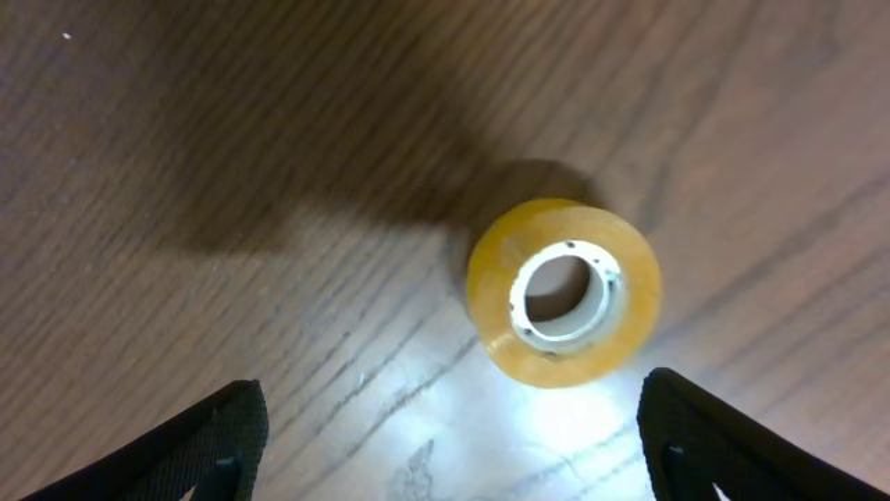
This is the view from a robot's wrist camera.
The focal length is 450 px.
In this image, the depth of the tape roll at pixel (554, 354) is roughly 13.3 centimeters.
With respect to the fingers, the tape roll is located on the right.
